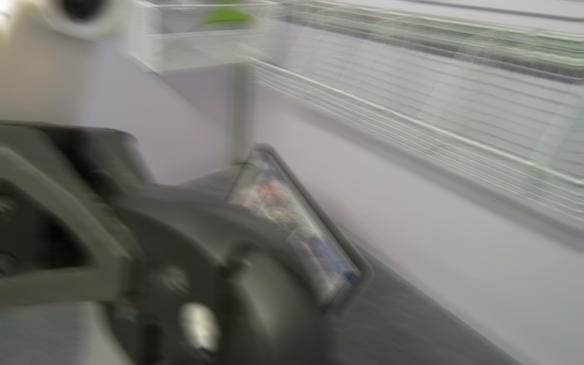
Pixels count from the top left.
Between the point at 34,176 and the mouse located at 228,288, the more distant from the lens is the point at 34,176.
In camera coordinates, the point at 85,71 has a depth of 14 centimetres.
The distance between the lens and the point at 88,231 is 10 centimetres.
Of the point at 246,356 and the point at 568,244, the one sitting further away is the point at 568,244.
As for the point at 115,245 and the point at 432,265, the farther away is the point at 432,265.
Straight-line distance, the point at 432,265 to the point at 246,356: 63 centimetres.
